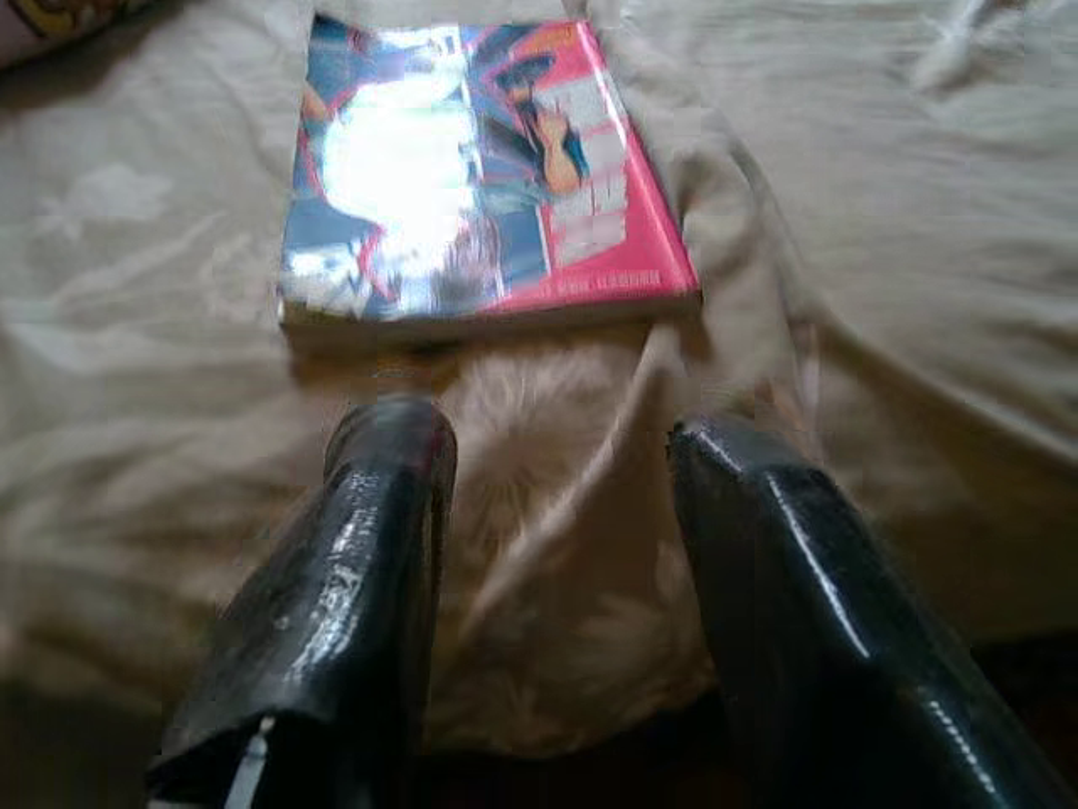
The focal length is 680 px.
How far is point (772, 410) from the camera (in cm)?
21.1
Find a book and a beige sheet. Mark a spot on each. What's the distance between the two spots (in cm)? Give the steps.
Book: pixel (480, 160), depth ≈ 25.0 cm
Beige sheet: pixel (152, 439), depth ≈ 18.8 cm
Gap in the image plane ≈ 13.1 cm
Depth gap = 25.0 − 18.8 = 6.2 cm
Straight-line distance = √(gap in the image plane² + depth gap²) = √(13.1² + 6.2²) = 14.5 cm
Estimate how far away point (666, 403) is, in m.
0.204
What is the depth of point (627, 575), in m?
0.202
